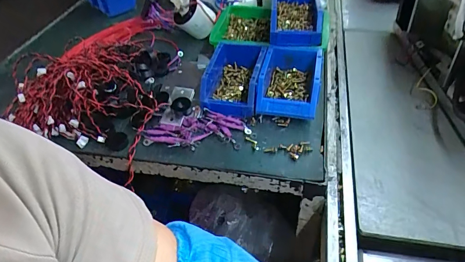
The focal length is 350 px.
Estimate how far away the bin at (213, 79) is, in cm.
68.1
